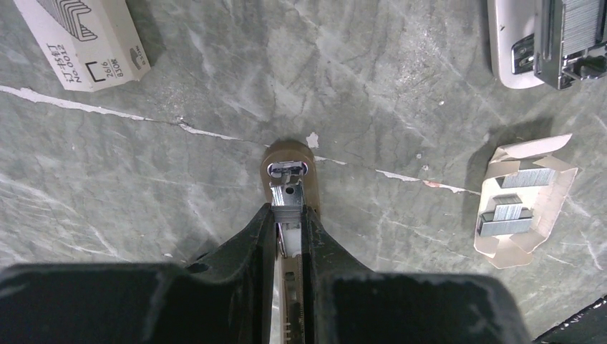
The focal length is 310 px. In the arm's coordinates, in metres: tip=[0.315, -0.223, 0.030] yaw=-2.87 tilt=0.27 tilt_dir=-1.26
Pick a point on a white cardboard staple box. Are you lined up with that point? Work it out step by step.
White cardboard staple box: at (83, 29)
Spot straight below the gripper: (291, 196)
Gap right in the image ~ -0.066 m
Gap up in the image ~ 0.082 m
Image right, in the arm's axes = (cos(yaw), sin(yaw)) = (cos(-2.87), sin(-2.87)) = (-0.963, -0.268)
Image up, in the arm's axes = (-sin(yaw), cos(yaw)) = (0.268, -0.963)
Move = gap right * image right + gap up * image up = -0.066 * (-0.963, -0.268) + 0.082 * (0.268, -0.963) = (0.086, -0.061) m
Target = tip + move = (0.315, -0.223) + (0.086, -0.061) = (0.401, -0.284) m
Distance to move = sqrt(0.086**2 + (-0.061)**2) = 0.105 m
Lined up (within 0.02 m)? 0.105 >= 0.02, so no
